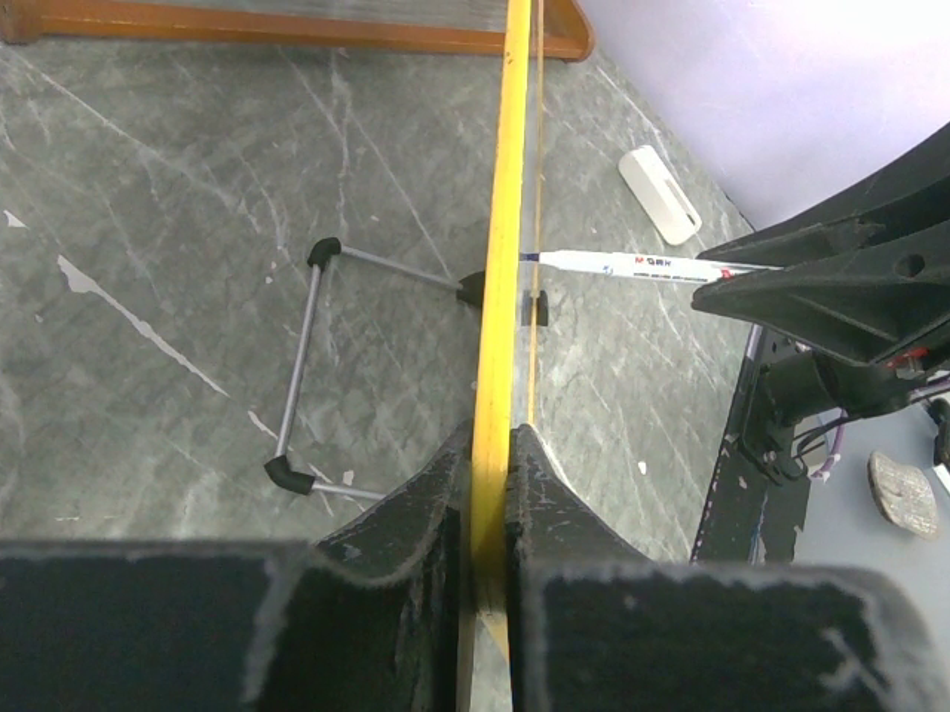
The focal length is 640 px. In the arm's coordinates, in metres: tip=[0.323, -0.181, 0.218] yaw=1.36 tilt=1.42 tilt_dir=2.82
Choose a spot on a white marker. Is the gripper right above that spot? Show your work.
White marker: at (633, 266)
Going straight down, the gripper lands at: (241, 566)
Error right in the image ≈ 0.079 m
Error up in the image ≈ 0.100 m
Image right, in the arm's axes = (cos(yaw), sin(yaw)) = (cos(1.36), sin(1.36)) = (0.209, 0.978)
Image up, in the arm's axes = (-sin(yaw), cos(yaw)) = (-0.978, 0.209)
Move = error right × image right + error up × image up = 0.079 × (0.209, 0.978) + 0.100 × (-0.978, 0.209) = (-0.081, 0.098) m
New position = tip + move = (0.323, -0.181) + (-0.081, 0.098) = (0.242, -0.083) m
Distance to move = √((-0.081)² + 0.098²) = 0.127 m
Lined up (within 0.02 m)? 0.127 ≥ 0.02, so no
